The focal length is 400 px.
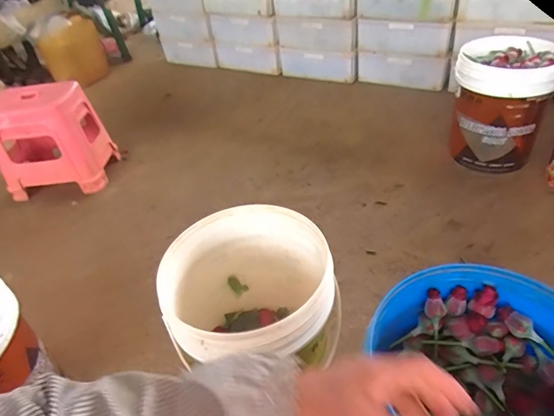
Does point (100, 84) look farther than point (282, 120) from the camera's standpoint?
Yes

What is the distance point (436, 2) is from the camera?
63.21 inches

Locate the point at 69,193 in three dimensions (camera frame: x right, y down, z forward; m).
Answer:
(-0.763, -0.053, 1.492)

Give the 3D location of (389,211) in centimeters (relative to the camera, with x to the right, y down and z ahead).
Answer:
(36.3, 1.0, 130.1)

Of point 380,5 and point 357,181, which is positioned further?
point 380,5

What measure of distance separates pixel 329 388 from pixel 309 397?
0.017 meters

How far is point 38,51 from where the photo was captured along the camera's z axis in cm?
215.4

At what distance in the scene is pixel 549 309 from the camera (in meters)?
0.578

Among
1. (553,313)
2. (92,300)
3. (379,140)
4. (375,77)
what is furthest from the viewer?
(375,77)

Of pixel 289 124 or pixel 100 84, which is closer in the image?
pixel 289 124

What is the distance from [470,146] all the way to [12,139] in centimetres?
153.2

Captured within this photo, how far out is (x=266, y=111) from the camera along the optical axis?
6.110ft

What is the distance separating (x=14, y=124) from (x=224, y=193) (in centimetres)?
71.1

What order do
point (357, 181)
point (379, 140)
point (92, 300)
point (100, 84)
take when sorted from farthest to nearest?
1. point (100, 84)
2. point (379, 140)
3. point (357, 181)
4. point (92, 300)

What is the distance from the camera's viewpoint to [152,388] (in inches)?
13.25

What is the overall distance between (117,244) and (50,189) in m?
0.434

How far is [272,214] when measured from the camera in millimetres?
802

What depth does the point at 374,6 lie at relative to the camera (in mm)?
1739

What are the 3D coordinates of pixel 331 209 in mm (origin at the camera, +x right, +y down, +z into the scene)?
(182, 6, 1338)

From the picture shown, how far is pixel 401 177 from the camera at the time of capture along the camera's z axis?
1.435m

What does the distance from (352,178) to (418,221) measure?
306mm

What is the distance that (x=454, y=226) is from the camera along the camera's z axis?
119.5cm

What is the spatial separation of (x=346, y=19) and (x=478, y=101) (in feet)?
2.883
